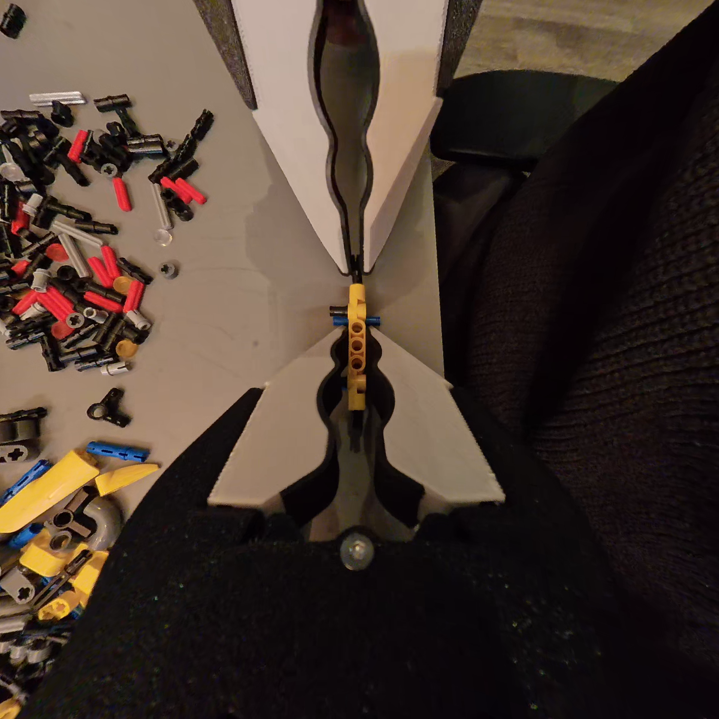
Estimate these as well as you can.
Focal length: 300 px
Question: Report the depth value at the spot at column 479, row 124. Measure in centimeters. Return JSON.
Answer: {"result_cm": 25.8}

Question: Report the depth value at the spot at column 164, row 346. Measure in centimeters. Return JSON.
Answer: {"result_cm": 14.5}

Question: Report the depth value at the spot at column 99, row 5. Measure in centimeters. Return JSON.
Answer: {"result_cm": 16.4}

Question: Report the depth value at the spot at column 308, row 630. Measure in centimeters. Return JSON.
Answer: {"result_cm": 4.3}

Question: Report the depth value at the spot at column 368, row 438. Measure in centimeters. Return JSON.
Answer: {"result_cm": 15.0}

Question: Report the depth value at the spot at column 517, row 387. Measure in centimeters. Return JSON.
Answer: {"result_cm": 17.0}

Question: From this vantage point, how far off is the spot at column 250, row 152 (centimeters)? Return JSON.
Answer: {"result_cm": 16.3}

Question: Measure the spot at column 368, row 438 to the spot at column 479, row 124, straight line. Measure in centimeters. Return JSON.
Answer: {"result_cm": 28.1}

